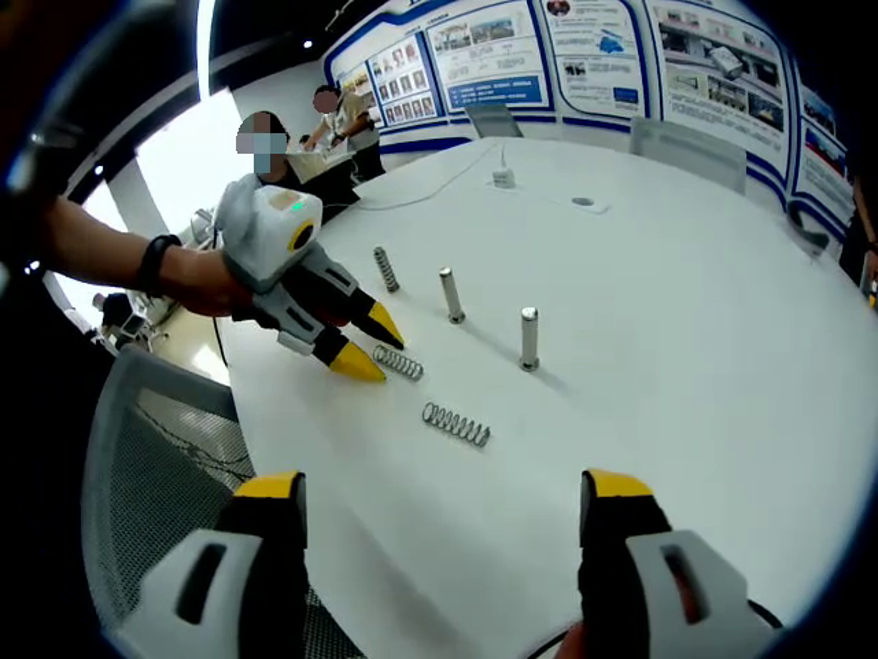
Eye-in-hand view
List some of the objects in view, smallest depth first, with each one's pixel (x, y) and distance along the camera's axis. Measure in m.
1. metal spring: [446, 420], 0.206 m
2. silver metal pin: [530, 360], 0.221 m
3. metal spring: [399, 363], 0.251 m
4. silver metal pin: [456, 313], 0.275 m
5. metal spring: [384, 265], 0.317 m
6. white power adapter: [504, 177], 0.490 m
7. gray mesh chair: [487, 120], 1.555 m

